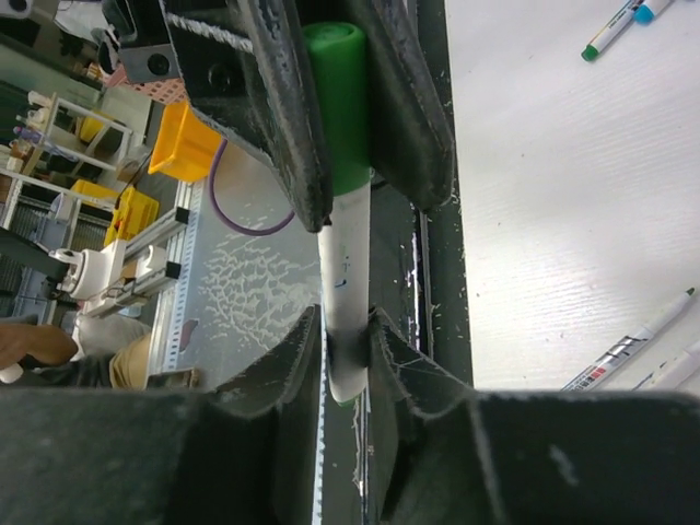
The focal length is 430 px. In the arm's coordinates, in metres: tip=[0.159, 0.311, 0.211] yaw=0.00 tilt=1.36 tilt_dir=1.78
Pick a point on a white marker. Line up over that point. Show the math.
White marker: at (628, 347)
Going straight down, the gripper lands at: (552, 369)
Offset right in the picture ≈ 0.048 m
Offset up in the picture ≈ 0.008 m
Picture right, in the arm's axes = (cos(yaw), sin(yaw)) = (cos(0.00), sin(0.00)) = (1.000, 0.000)
Picture up, in the arm's axes = (-sin(yaw), cos(yaw)) = (0.000, 1.000)
Move = offset right × picture right + offset up × picture up = 0.048 × (1.000, 0.000) + 0.008 × (0.000, 1.000) = (0.048, 0.008) m
Target = tip + move = (0.159, 0.311) + (0.048, 0.008) = (0.207, 0.319) m
Length of the move = √(0.048² + 0.008²) = 0.049 m
Lined up to begin with (within 0.02 m)? 0.049 ≥ 0.02, so no
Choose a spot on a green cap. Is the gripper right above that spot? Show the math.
Green cap: at (588, 54)
Going straight down, the gripper lands at: (552, 369)
Offset right in the picture ≈ 0.071 m
Offset up in the picture ≈ 0.225 m
Picture right, in the arm's axes = (cos(yaw), sin(yaw)) = (cos(0.00), sin(0.00)) = (1.000, 0.000)
Picture up, in the arm's axes = (-sin(yaw), cos(yaw)) = (0.000, 1.000)
Move = offset right × picture right + offset up × picture up = 0.071 × (1.000, 0.000) + 0.225 × (0.000, 1.000) = (0.071, 0.225) m
Target = tip + move = (0.159, 0.311) + (0.071, 0.225) = (0.230, 0.536) m
Length of the move = √(0.071² + 0.225²) = 0.236 m
Lined up (within 0.02 m)? 0.236 ≥ 0.02, so no
